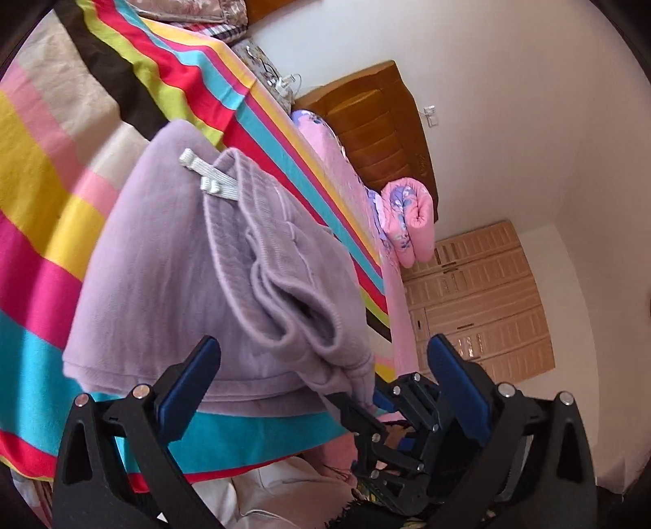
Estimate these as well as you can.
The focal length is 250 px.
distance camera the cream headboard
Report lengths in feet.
No cream headboard in this image
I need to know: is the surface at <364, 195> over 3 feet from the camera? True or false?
True
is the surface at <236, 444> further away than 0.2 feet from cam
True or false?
True
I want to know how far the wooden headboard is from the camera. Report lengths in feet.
About 4.6 feet
